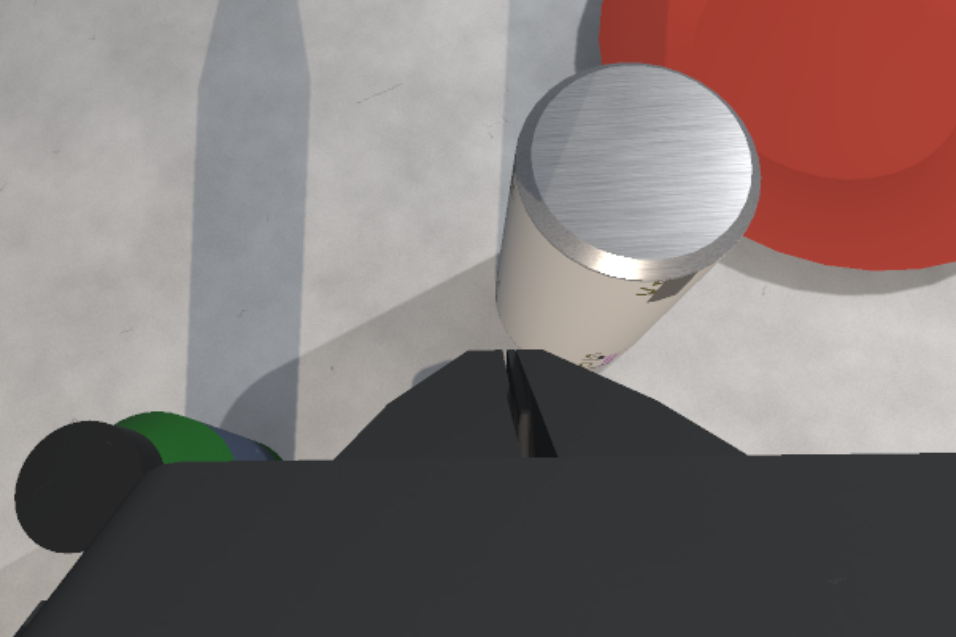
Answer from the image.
Tell me how much farther the gripper must advance to line up with the plate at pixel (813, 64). (Unit: cm) Round it. Write numbers in words. twenty-two centimetres
How far does the hand have to reach forward to get level with the can, in cm? Round it. Write numbers in words. five centimetres
Is my end effector aligned on the bottle inside 5 centimetres? Answer yes or no. no
Current distance from fingertips to pixel (45, 326), in cm? Round it. Write numbers in words. twenty-four centimetres
How big is the gap between the gripper tips and pixel (875, 351), in cm? Round it. Write numbers in words. twenty-two centimetres
To get the tool pointing straight at the can, which way do I go and by how much, in cm? Round it. Write numbers in words. right: three centimetres, up: three centimetres
Is the plate to the gripper's left or to its right? right
